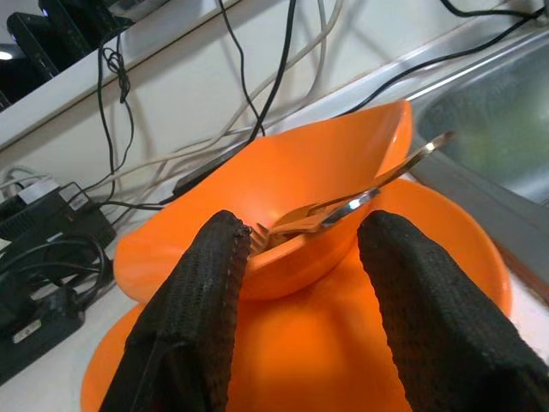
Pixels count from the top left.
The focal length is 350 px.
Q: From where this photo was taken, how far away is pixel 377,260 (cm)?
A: 9.2 cm
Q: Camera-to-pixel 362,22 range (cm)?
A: 46.6 cm
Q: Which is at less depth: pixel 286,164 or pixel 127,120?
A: pixel 286,164
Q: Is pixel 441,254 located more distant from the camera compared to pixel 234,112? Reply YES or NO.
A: NO
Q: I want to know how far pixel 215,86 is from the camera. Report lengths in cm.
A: 49.7 cm
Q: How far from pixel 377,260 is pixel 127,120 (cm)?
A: 52.6 cm
